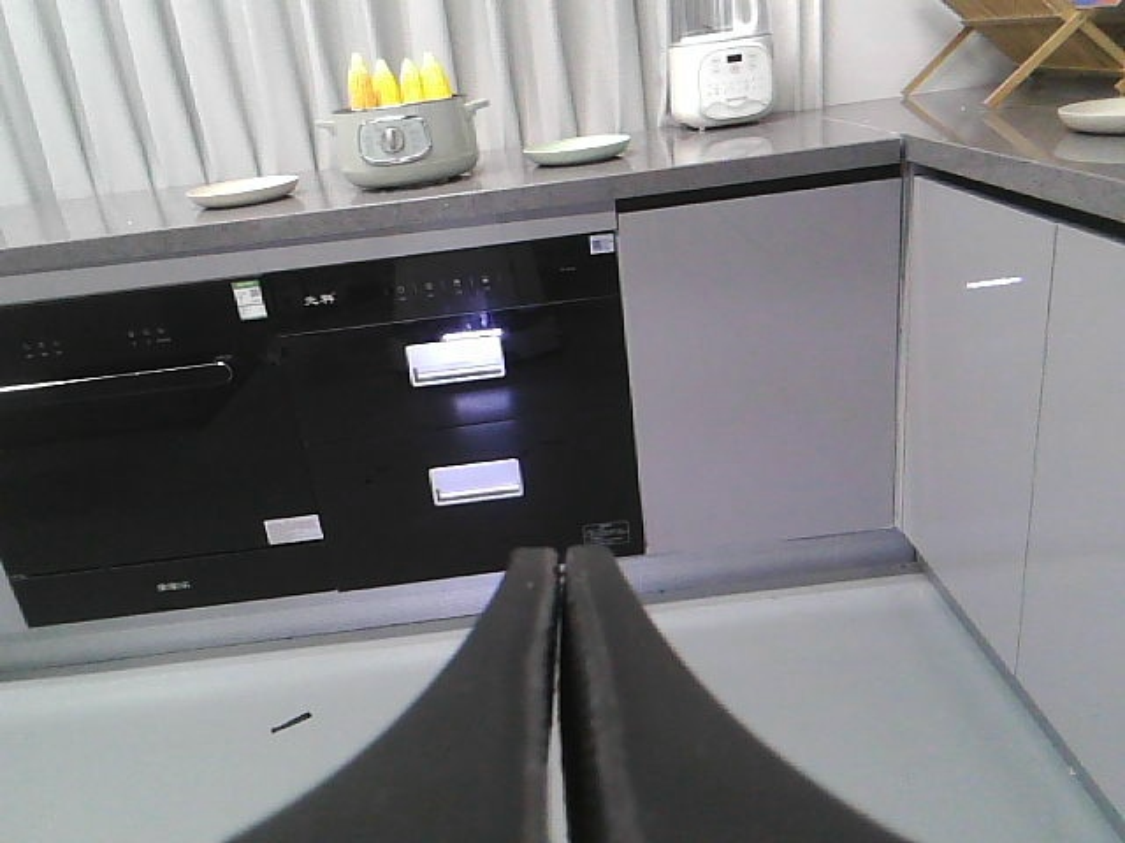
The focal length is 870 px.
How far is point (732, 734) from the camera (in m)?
0.07
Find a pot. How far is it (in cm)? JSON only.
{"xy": [415, 141], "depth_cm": 144.8}
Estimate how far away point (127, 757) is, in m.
1.52
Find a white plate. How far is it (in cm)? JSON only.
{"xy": [243, 192], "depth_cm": 151.3}
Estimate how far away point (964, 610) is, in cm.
138.1
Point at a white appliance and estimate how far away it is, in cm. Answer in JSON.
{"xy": [721, 53], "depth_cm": 170.5}
